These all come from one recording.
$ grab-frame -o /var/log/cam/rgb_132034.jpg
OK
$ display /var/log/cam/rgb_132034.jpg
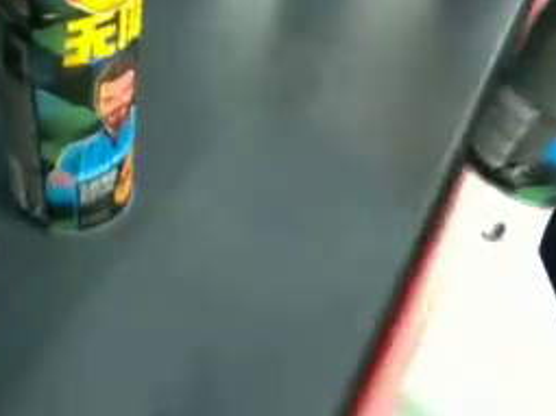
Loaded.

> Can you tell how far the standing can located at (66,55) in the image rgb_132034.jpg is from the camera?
27.9cm.
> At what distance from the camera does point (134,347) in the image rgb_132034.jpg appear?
33.6cm.
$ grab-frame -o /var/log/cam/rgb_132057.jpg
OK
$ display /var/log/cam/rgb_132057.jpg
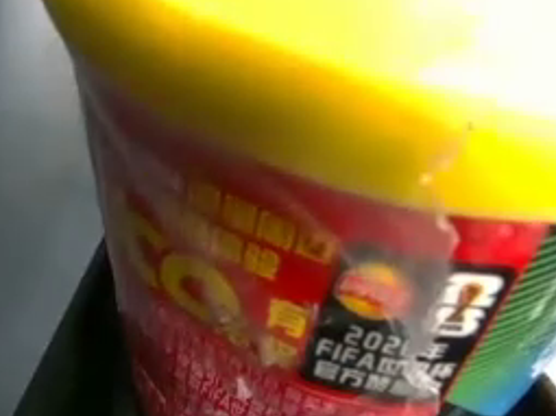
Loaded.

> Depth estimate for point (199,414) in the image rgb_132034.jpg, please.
32.1cm.
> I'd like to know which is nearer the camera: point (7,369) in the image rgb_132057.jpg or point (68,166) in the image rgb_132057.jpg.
Point (7,369) in the image rgb_132057.jpg.
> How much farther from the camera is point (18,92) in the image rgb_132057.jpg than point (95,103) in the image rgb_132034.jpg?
4.8cm.
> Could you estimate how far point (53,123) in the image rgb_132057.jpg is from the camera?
34.3cm.
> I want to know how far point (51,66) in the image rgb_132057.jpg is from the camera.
37.2cm.
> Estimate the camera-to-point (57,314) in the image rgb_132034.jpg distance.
34.1cm.
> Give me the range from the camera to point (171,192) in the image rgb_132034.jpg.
40.2cm.
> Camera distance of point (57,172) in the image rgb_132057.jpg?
32.0cm.
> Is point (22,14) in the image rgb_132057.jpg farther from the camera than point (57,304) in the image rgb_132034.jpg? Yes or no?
Yes.
